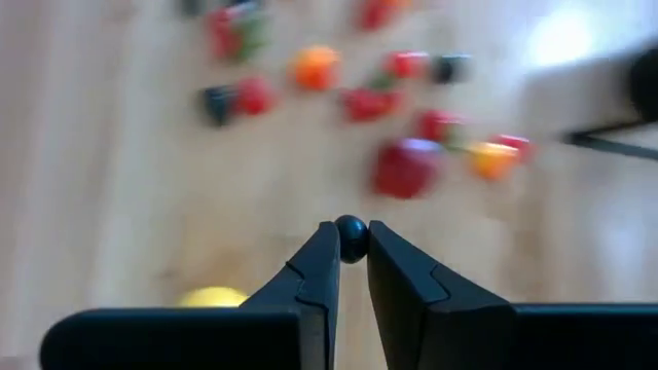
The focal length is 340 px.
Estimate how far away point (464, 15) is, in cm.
30.4
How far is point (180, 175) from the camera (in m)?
0.227
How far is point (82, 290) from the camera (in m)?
0.206
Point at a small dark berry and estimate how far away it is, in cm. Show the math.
Location: (350, 236)
Endpoints: (349, 215), (356, 261)
Size in the image = √((356 - 349)² + (261 - 215)²) = 47 px
Real size ≈ 1.4 cm
Distance = focal length × real size / size in the image = 340 × 1.4 / 47 = 10.1 cm
